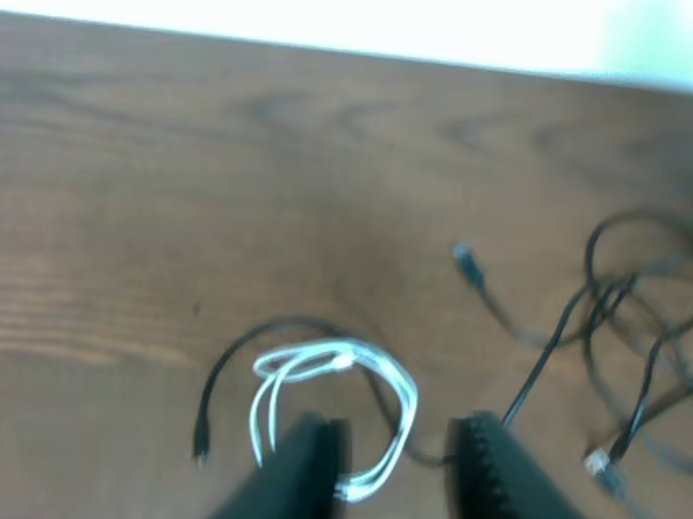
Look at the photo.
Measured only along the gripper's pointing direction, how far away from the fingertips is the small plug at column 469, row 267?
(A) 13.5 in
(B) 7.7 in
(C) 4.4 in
A

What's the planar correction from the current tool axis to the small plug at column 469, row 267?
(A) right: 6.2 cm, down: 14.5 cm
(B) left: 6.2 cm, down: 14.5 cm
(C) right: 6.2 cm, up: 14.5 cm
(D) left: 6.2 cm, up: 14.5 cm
A

